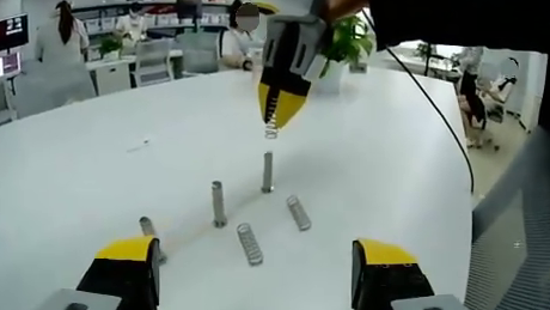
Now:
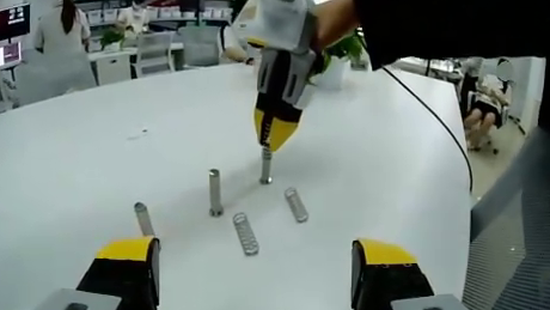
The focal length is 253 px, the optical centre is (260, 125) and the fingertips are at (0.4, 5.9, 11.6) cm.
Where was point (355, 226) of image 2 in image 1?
[357, 230]
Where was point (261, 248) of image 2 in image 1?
[265, 257]
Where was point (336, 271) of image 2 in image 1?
[339, 276]
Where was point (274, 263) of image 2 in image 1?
[277, 272]
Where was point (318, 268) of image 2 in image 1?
[321, 275]
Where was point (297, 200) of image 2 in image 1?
[299, 208]
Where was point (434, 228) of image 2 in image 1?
[436, 231]
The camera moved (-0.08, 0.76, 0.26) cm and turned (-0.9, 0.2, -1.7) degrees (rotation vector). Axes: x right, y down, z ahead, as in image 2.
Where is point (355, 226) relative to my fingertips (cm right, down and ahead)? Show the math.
In image 1: (357, 230)
Lens distortion: too large to triangulate
Estimated depth ~ 26.1 cm
Right of the camera ~ 11.0 cm
Down from the camera ~ 11.6 cm
From the fingertips = (right, down, depth) - fingertips = (11.0, 11.6, 26.1) - (0.4, 5.9, 11.6) = (10.6, 5.7, 14.5) cm
Between the fingers? no
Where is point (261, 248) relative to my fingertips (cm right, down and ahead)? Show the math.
In image 1: (265, 257)
Lens distortion: too large to triangulate
Estimated depth ~ 23.4 cm
Right of the camera ~ 0.1 cm
Down from the camera ~ 12.3 cm
From the fingertips = (right, down, depth) - fingertips = (0.1, 12.3, 23.4) - (0.4, 5.9, 11.6) = (-0.3, 6.4, 11.8) cm
Between the fingers? no
